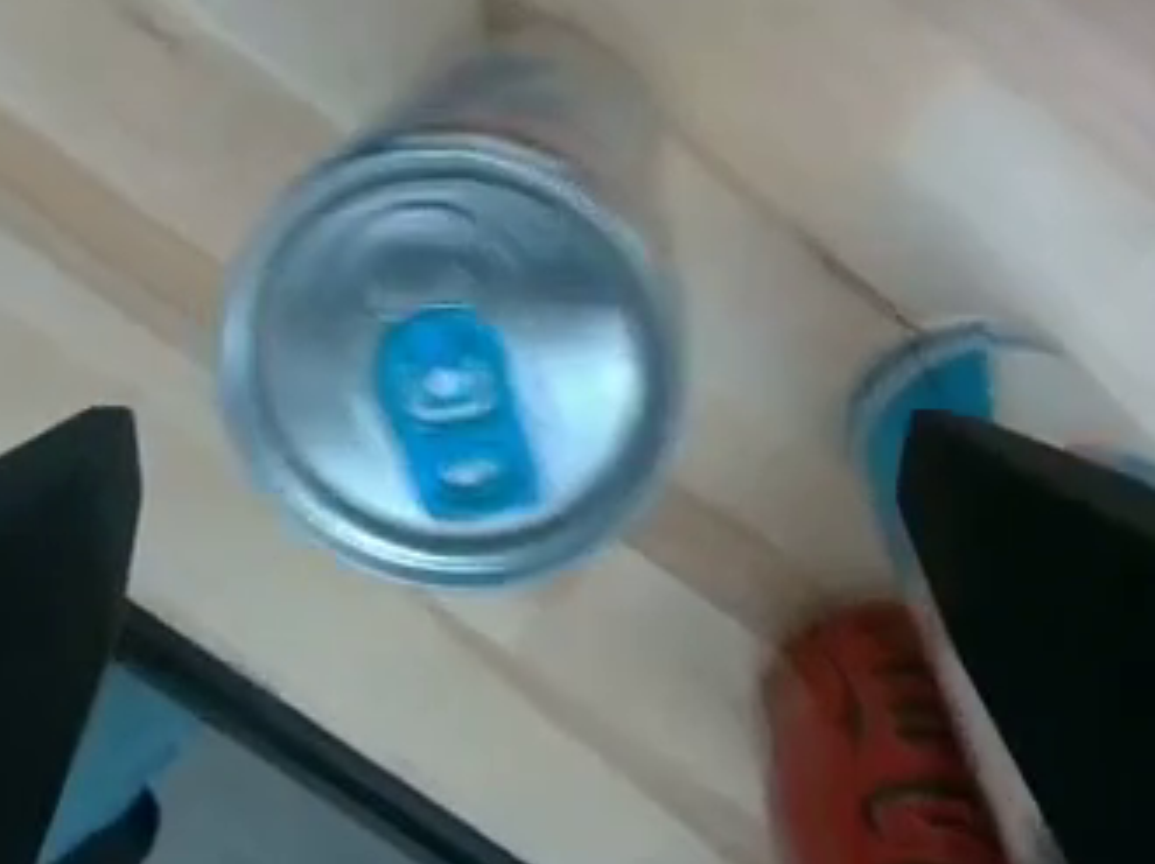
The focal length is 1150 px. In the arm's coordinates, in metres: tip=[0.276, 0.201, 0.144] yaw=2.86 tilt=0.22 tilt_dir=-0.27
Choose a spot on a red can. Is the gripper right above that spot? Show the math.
Red can: pixel (887, 837)
Going straight down, the gripper lands at: (568, 394)
Offset right in the picture ≈ 0.057 m
Offset up in the picture ≈ -0.111 m
Picture right, in the arm's axes = (cos(yaw), sin(yaw)) = (cos(2.86), sin(2.86)) = (-0.961, 0.278)
Picture up, in the arm's axes = (-sin(yaw), cos(yaw)) = (-0.278, -0.961)
Move = offset right × picture right + offset up × picture up = 0.057 × (-0.961, 0.278) + (-0.111) × (-0.278, -0.961) = (-0.024, 0.123) m
Target = tip + move = (0.276, 0.201) + (-0.024, 0.123) = (0.252, 0.324) m
Length of the move = √((-0.024)² + 0.123²) = 0.125 m
Lined up (within 0.02 m)? 0.125 ≥ 0.02, so no
